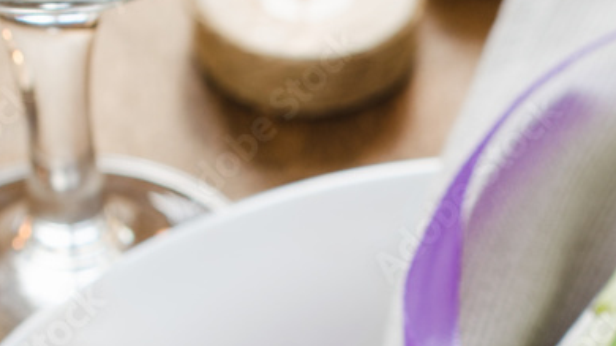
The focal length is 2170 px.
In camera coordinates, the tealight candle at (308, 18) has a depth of 21.4 in.
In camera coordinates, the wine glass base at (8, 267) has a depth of 20.6 in.
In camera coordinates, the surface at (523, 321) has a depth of 17.9 in.
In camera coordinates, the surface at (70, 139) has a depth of 19.6 in.
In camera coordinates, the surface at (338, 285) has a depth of 18.6 in.
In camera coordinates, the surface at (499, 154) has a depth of 18.4 in.
